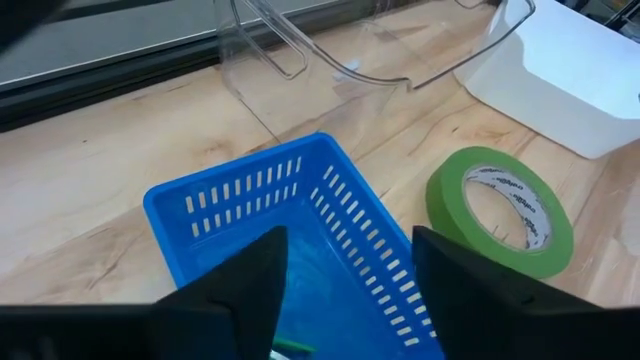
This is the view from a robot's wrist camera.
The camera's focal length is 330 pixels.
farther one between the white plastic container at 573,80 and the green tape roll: The white plastic container.
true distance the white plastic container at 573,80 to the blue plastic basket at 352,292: 429 millimetres.
